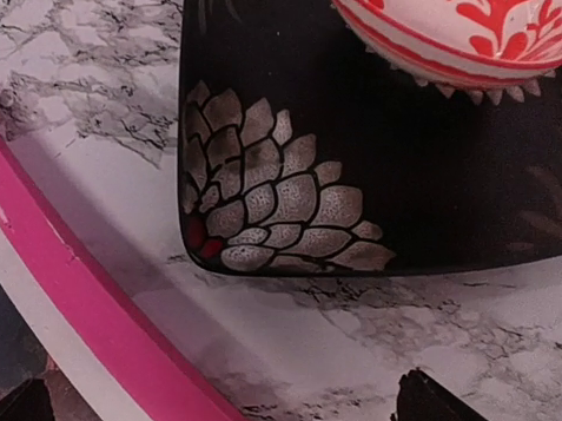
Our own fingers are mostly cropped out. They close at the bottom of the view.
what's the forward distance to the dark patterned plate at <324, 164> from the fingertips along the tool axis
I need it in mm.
around 82mm

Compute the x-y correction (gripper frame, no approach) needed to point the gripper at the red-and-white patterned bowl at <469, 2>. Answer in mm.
right 114mm / up 104mm

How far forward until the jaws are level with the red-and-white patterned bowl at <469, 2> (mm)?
around 112mm

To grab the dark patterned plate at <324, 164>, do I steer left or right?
right

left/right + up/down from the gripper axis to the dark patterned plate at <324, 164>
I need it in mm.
right 39mm / up 33mm

